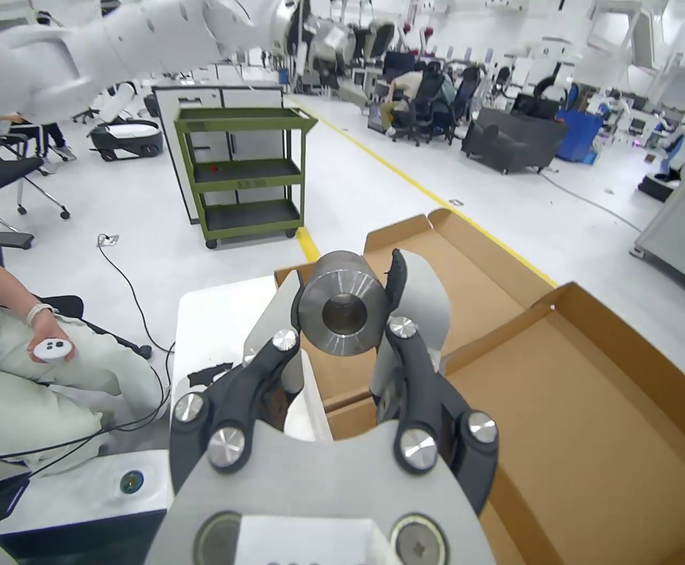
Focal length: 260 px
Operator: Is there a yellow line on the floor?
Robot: Yes, there is.
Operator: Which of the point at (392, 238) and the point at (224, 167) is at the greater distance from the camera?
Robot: The point at (224, 167)
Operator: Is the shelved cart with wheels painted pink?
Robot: No, it isn't.
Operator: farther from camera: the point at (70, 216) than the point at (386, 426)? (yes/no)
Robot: Yes
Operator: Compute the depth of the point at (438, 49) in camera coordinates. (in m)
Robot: 5.31 metres
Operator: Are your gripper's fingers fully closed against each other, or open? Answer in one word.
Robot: Open
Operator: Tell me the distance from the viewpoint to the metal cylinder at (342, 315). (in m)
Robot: 0.11 metres
